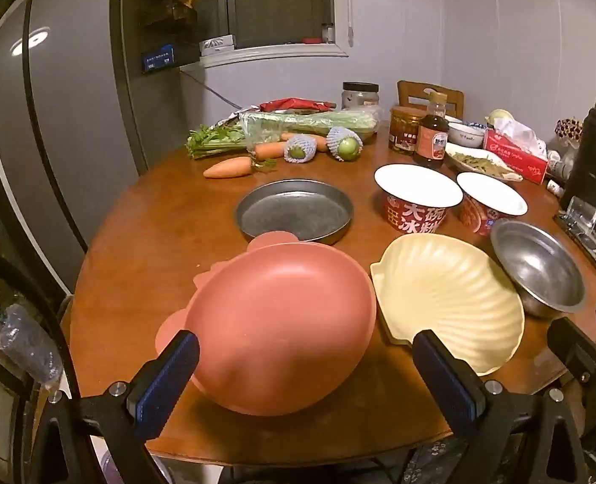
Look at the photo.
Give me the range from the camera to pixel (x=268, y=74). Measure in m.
1.196 metres
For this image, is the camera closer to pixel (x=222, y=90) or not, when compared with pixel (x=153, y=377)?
no
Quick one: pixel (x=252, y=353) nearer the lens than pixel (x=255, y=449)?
no
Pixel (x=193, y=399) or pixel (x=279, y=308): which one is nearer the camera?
pixel (x=193, y=399)
